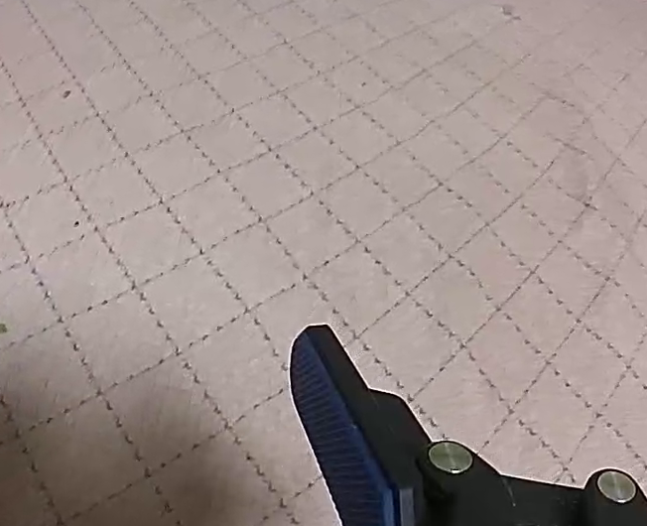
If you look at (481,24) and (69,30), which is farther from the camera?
(481,24)

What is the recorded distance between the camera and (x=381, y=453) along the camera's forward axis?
0.284 feet

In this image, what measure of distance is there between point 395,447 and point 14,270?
0.195 metres

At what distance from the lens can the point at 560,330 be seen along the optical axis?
27.4cm

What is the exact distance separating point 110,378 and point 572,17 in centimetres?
48.3

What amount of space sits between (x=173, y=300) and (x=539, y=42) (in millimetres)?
358

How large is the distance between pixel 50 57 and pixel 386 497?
32.7cm

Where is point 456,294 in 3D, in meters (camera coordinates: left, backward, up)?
(-0.061, -0.275, -0.015)

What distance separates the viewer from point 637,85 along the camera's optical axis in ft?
1.419

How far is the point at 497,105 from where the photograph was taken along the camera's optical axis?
0.373 meters

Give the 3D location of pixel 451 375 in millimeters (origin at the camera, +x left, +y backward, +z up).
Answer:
(-54, -247, -46)

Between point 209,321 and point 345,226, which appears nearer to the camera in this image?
point 209,321

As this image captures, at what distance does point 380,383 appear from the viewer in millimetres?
238

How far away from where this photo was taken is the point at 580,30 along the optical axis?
0.472m

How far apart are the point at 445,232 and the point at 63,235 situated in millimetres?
179

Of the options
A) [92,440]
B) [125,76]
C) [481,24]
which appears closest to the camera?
[92,440]

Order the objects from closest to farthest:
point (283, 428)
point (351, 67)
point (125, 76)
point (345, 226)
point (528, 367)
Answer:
point (283, 428), point (528, 367), point (345, 226), point (125, 76), point (351, 67)

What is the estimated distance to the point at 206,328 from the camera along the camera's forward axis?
0.769 feet

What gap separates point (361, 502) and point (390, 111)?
0.954 ft

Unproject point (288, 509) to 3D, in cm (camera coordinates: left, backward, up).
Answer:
(0.7, -19.7, -8.3)

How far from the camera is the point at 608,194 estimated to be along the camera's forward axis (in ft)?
1.122

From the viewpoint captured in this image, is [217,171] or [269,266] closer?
[269,266]

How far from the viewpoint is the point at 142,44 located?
33.9 cm
